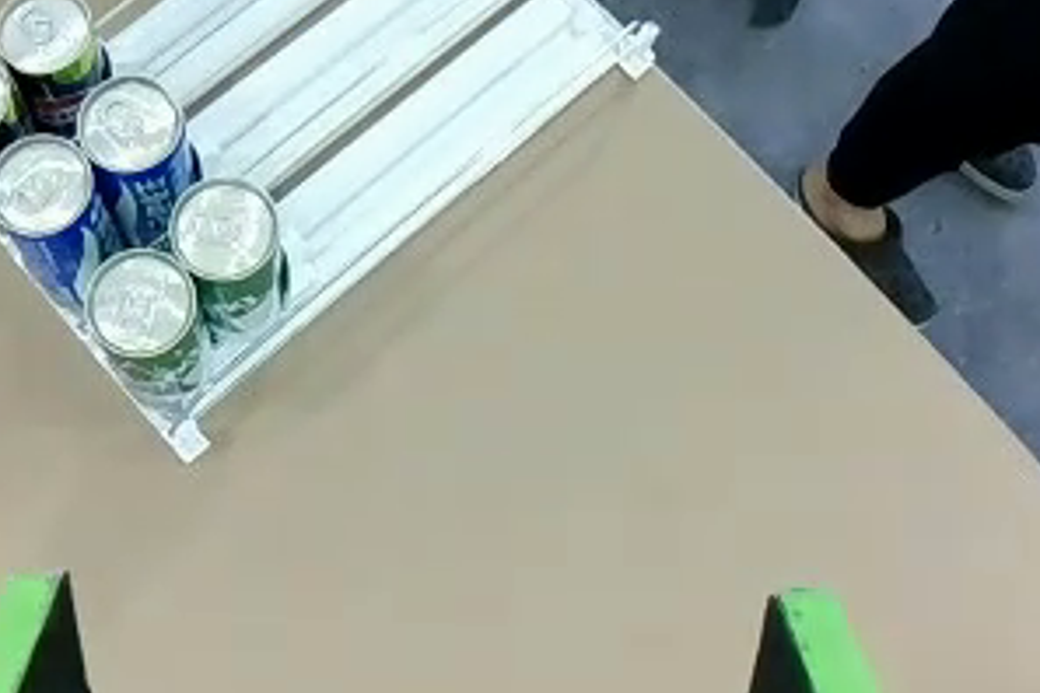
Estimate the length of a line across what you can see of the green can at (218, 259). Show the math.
Physical span ≈ 4.2 cm
Edges: (188, 267), (276, 245)
Span in the image = √((276 - 188)² + (267 - 245)²) = 91 px
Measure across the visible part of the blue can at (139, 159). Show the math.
Physical span ≈ 4.7 cm
Edges: (99, 178), (188, 137)
Span in the image = √((188 - 99)² + (178 - 137)²) = 98 px
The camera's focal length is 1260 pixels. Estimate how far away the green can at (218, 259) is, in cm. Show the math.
Depth = focal length × physical span / span in the image = 1260 × 4.2 / 91 = 58.2 cm
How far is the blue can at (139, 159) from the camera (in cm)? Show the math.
Depth = focal length × physical span / span in the image = 1260 × 4.7 / 98 = 60.4 cm
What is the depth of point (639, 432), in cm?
71.1
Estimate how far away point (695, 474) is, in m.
0.706
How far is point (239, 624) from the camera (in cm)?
67.0
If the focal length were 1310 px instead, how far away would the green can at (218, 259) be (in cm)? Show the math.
Depth = focal length × physical span / span in the image = 1310 × 4.2 / 91 = 60.5 cm
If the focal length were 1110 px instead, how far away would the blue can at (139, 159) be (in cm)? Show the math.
Depth = focal length × physical span / span in the image = 1110 × 4.7 / 98 = 53.2 cm
